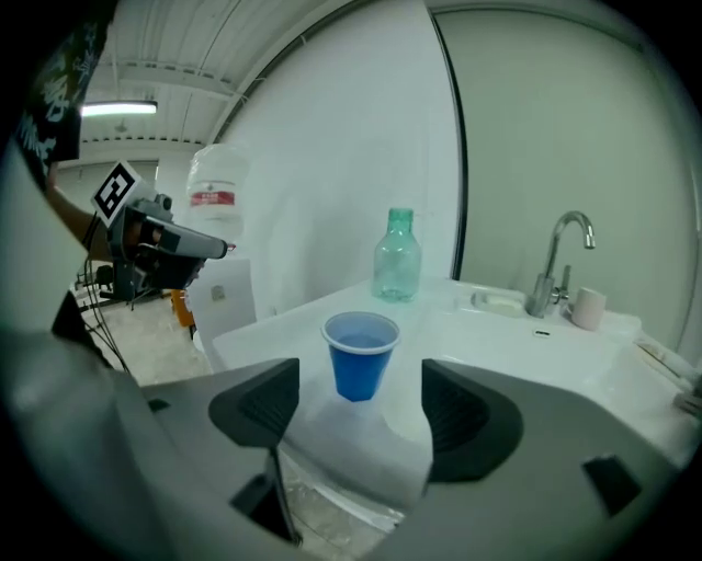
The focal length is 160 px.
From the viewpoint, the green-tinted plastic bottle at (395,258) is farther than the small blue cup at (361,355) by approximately 28.8 cm.
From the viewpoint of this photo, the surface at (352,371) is 13.1 cm away.
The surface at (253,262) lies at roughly 123.3 cm from the camera.
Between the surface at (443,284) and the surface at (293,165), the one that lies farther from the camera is the surface at (293,165).
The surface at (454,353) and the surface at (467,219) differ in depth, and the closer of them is the surface at (454,353).
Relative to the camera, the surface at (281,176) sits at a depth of 85.6 cm.
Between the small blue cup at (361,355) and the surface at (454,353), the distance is 22.0 cm.
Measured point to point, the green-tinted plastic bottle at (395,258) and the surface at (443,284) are 19.4 cm apart.
